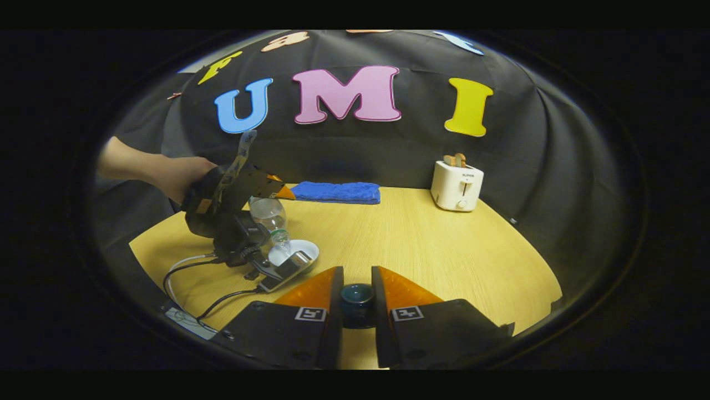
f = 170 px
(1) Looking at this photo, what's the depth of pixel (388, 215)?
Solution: 0.458 m.
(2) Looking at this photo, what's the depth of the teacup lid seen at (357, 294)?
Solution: 0.103 m.
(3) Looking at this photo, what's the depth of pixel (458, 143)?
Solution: 0.458 m.
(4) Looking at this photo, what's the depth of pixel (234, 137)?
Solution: 0.560 m.
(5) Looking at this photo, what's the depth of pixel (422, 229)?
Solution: 0.385 m.
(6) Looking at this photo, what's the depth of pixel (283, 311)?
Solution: 0.063 m.
